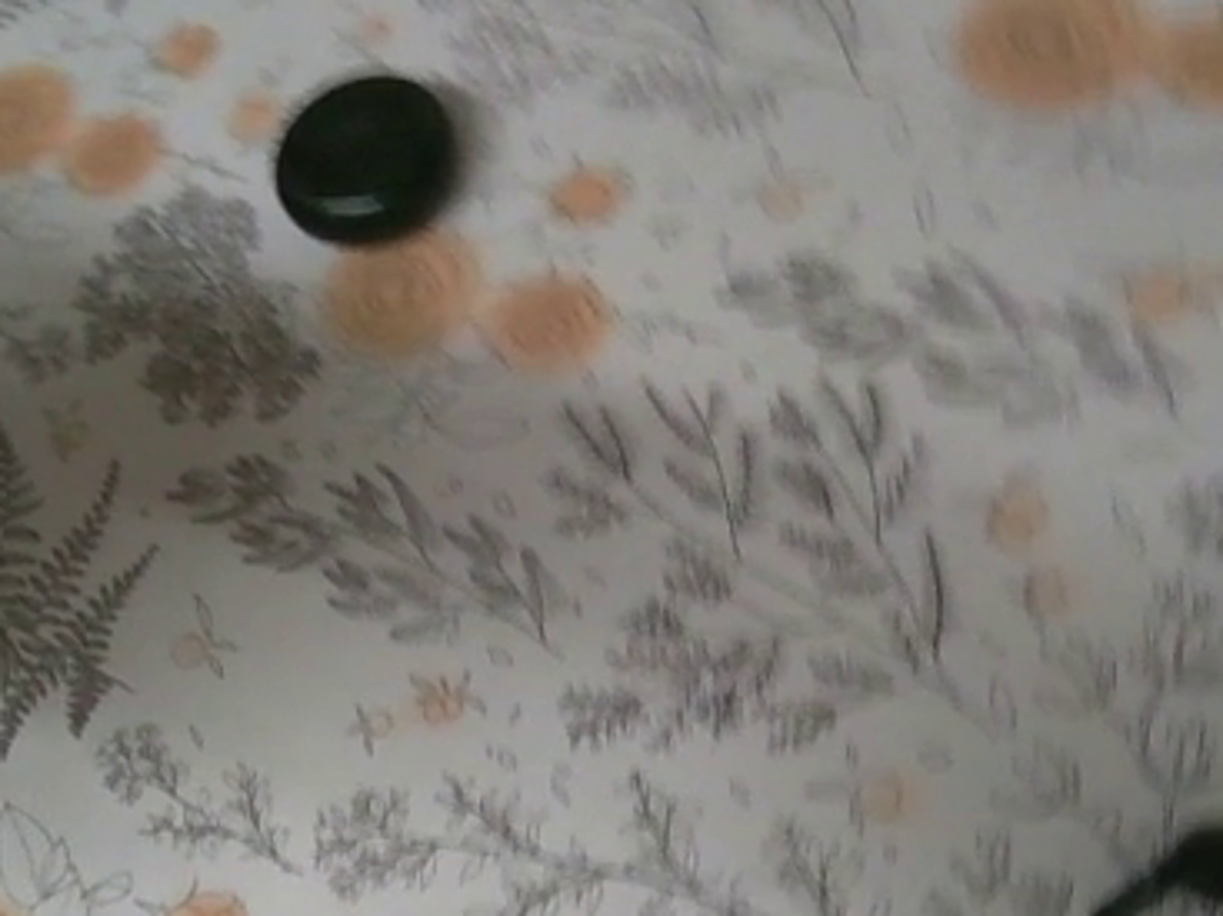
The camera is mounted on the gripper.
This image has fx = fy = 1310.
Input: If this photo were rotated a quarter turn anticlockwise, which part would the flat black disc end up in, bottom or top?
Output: Bottom
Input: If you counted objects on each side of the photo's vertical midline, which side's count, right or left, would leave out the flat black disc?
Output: Right
